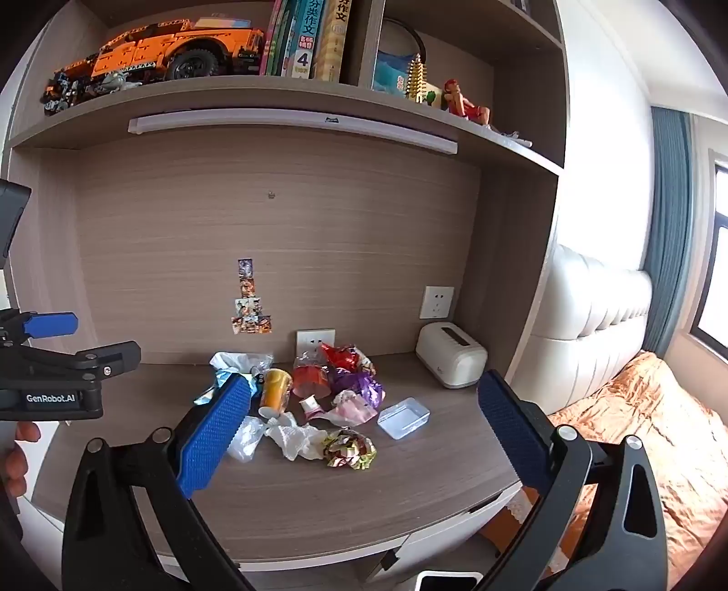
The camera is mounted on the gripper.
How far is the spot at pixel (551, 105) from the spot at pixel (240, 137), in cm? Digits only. 62.0
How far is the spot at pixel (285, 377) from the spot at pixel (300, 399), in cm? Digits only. 5.5
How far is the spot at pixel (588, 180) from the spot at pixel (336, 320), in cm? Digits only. 108.6
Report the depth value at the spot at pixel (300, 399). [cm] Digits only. 51.3
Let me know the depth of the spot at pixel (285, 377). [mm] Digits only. 501
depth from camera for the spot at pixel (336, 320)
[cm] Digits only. 61.9
